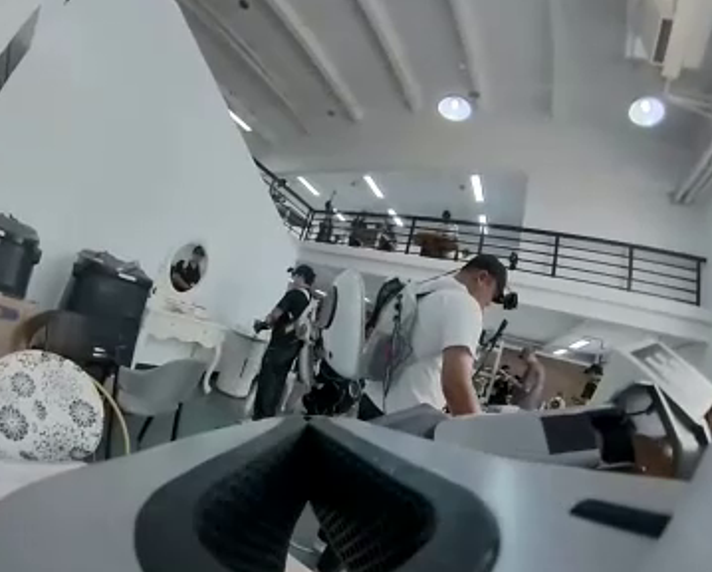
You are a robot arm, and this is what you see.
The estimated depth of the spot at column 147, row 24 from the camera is 1.73 m.
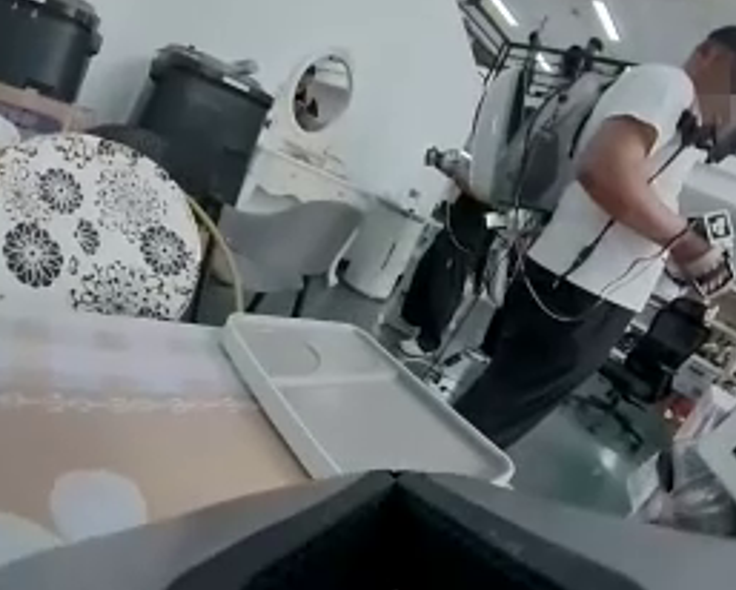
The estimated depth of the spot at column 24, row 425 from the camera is 0.25 m.
